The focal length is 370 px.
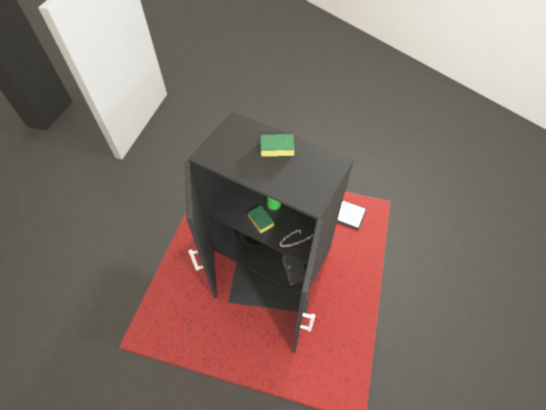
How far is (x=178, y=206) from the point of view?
2.78 m

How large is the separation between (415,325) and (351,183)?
3.784ft

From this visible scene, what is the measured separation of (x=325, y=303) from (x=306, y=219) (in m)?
0.39

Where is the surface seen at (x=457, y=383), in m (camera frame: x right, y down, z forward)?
(1.042, 1.008, 2.070)

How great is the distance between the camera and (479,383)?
2.07 metres

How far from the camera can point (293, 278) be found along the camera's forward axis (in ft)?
4.98

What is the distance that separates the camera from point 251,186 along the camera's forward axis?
3.669 ft

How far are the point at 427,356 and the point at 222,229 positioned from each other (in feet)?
4.82

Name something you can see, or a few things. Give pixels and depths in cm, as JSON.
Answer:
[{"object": "box", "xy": [293, 269], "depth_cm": 153.3}, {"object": "sponge", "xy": [277, 145], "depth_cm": 117.8}]

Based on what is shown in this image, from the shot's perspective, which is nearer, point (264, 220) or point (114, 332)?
point (264, 220)

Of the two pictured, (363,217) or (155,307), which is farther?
(363,217)

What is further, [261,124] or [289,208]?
[289,208]

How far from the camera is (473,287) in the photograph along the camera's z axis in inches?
94.59

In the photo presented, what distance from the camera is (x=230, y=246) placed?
66.31 inches

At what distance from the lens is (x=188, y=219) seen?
3.461ft

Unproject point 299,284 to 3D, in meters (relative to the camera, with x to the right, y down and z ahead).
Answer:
(0.115, 0.343, 1.575)

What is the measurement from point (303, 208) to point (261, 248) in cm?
58.7

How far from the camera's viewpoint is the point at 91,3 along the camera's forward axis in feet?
7.73
